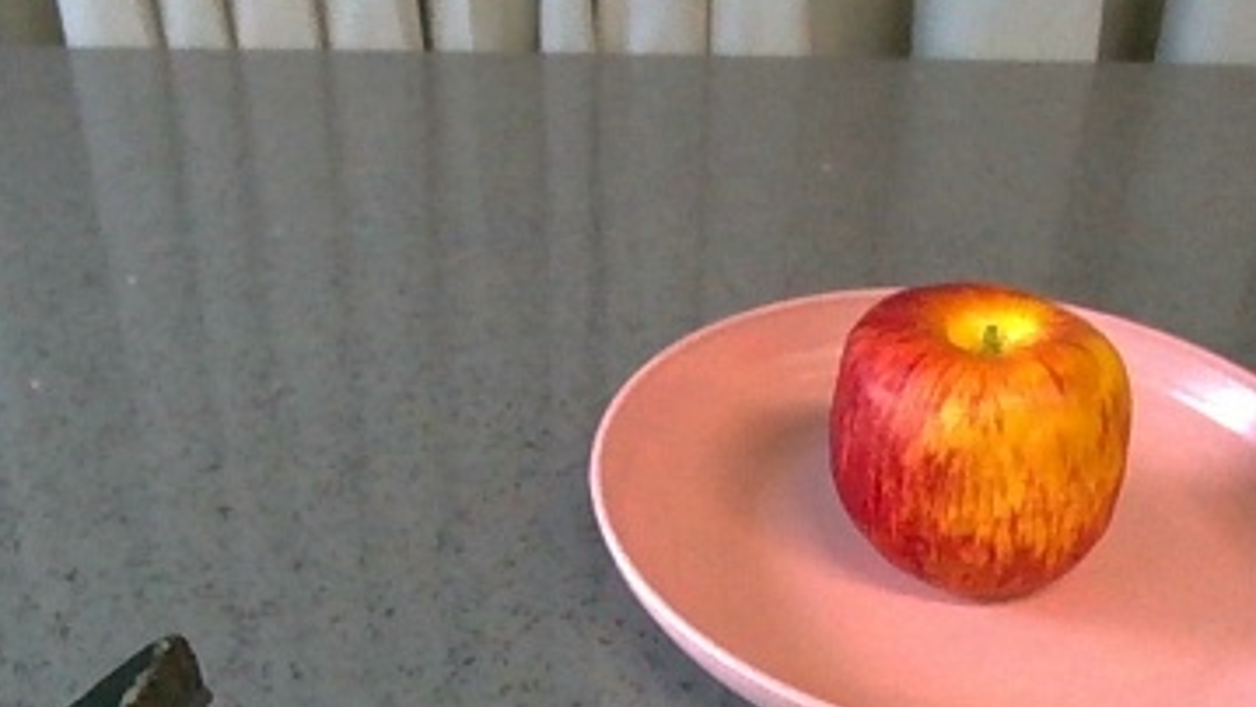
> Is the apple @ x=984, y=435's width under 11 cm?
yes
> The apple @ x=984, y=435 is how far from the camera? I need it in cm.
30.4 cm
